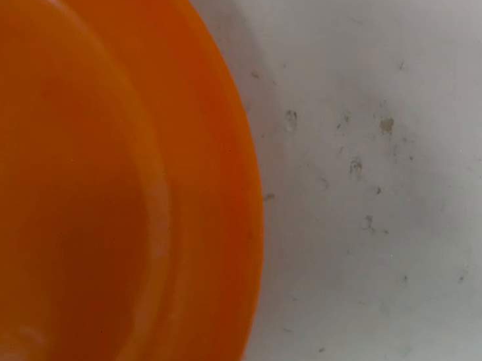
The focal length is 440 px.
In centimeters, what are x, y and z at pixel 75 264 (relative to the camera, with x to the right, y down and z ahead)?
(-3.3, 1.6, 10.9)

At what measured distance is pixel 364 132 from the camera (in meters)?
0.118

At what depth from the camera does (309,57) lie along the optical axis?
116 mm

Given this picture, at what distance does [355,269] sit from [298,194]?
0.083 ft

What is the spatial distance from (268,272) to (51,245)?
0.157 ft

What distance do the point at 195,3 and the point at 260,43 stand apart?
18 mm

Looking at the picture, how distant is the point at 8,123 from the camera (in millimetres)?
106

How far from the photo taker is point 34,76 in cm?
10.5

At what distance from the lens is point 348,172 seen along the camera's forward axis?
0.388ft

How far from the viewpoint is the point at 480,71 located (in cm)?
11.9

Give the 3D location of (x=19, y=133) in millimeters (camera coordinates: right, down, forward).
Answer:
(-43, -10, 106)

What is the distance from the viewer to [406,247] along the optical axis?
12.0 centimetres

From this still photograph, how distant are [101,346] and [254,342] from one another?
0.113ft

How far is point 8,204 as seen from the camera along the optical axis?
10.7 centimetres

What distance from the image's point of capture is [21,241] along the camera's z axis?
0.108 metres

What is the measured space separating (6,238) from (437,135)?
0.105 m

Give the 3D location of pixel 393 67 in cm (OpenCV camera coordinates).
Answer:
(4.3, -3.0, 11.8)
